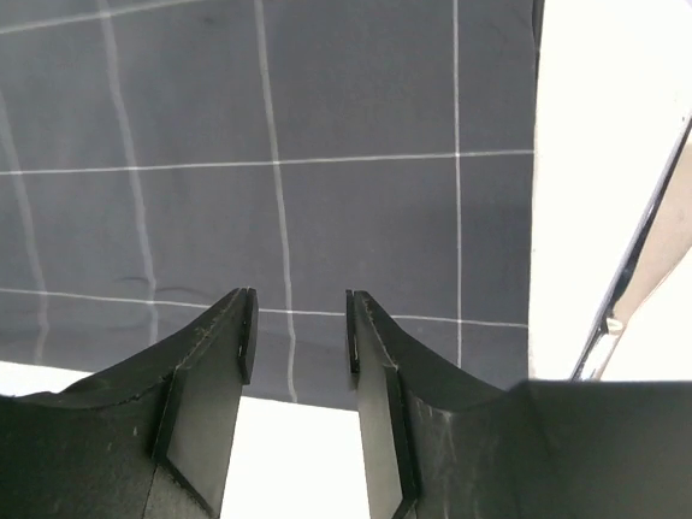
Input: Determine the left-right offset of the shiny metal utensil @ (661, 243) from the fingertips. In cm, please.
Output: Right 16.8 cm.
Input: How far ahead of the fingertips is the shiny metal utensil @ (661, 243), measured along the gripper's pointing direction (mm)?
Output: 61 mm.
